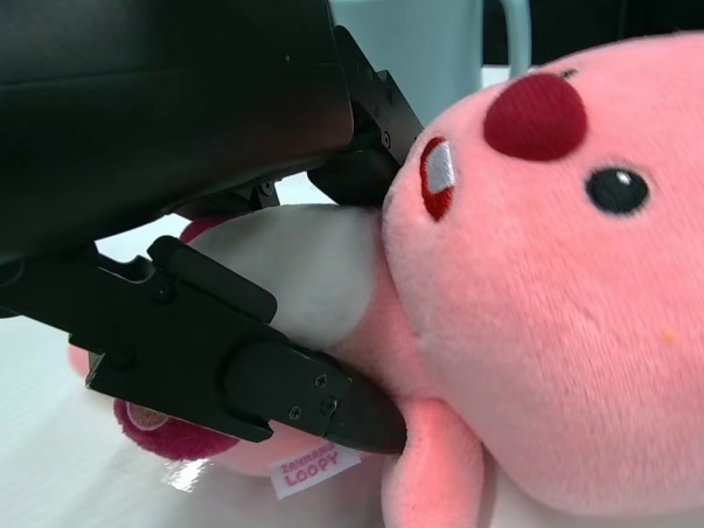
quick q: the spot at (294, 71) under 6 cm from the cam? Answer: Nope
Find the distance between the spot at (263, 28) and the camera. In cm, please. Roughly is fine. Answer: 7 cm
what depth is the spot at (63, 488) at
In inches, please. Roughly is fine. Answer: 6 in
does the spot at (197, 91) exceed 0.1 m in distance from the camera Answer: Nope
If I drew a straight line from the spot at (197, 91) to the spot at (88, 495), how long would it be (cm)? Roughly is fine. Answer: 14 cm
